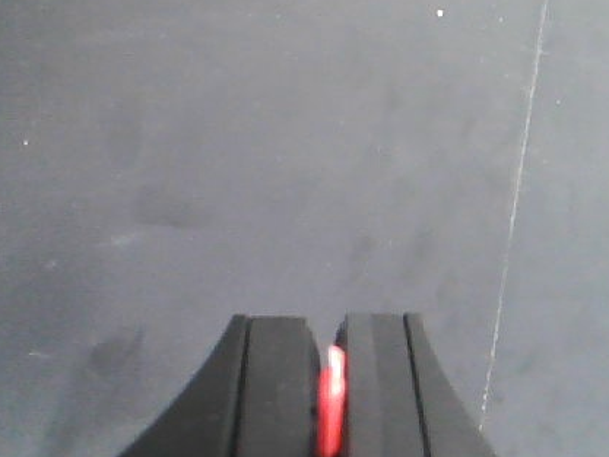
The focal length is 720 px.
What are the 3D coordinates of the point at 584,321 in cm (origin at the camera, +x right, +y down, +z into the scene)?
(10.5, 3.5, 27.0)

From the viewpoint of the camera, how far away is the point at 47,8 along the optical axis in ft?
0.760

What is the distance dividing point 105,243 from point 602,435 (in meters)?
0.181

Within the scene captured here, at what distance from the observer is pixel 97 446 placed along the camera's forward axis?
19.6 cm

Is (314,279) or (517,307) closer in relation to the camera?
(314,279)

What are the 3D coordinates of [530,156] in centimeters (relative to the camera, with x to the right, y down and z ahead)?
(9.2, -2.9, 28.8)

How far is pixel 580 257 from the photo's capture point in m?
0.280

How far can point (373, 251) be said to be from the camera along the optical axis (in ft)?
0.807

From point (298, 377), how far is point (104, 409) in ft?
0.395

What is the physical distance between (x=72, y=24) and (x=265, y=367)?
17.5 cm

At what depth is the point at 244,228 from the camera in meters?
0.232

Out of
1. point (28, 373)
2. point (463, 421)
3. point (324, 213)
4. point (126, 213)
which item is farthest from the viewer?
point (324, 213)

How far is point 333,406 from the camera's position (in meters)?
0.089

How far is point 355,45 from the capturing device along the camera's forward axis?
10.78 inches

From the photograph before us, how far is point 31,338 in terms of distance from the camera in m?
0.198

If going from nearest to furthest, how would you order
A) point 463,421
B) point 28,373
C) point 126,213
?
point 463,421 < point 28,373 < point 126,213

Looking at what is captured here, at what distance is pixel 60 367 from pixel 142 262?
3.6cm

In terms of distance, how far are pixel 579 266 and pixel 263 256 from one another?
0.128m

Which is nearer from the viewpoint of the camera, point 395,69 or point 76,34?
point 76,34

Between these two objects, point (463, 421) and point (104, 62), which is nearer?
point (463, 421)

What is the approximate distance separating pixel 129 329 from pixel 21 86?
81 millimetres

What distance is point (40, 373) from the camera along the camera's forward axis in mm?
196

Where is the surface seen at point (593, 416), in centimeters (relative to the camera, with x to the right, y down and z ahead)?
(10.2, 6.6, 25.7)
